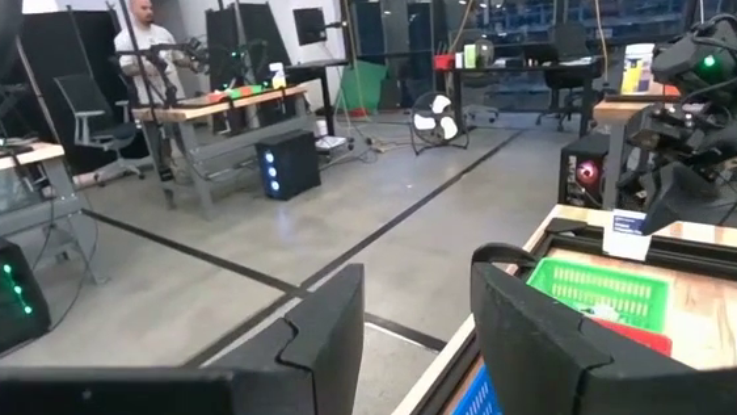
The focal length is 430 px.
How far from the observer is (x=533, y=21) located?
4158 mm

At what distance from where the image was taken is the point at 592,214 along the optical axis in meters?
0.811

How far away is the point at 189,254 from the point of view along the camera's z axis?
114.39 inches

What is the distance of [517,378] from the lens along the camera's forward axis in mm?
78

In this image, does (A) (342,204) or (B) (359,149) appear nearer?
(A) (342,204)

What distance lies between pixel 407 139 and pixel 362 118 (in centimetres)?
114.8

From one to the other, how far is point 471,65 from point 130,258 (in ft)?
11.401

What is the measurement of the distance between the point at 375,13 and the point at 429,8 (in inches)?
27.48

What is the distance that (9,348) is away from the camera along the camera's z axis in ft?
6.988

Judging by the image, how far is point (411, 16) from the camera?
484.4cm

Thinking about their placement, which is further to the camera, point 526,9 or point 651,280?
point 526,9

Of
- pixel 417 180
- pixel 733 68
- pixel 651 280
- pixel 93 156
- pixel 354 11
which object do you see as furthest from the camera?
pixel 354 11

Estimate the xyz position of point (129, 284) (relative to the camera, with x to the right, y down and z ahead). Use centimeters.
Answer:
(-144.3, 46.3, 258.7)

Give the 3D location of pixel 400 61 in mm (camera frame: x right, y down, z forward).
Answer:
(389, -1759, 5113)

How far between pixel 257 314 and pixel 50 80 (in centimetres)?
362.3

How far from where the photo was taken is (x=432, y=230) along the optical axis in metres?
2.783

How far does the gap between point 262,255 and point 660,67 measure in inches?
100.10

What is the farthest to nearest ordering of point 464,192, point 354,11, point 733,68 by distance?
point 354,11, point 464,192, point 733,68

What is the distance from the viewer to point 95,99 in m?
4.226

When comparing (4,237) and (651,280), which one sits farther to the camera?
(4,237)

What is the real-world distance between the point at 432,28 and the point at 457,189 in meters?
2.286

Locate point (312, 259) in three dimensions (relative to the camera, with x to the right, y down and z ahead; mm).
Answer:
(-340, 318, 2620)

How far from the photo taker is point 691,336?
497 millimetres
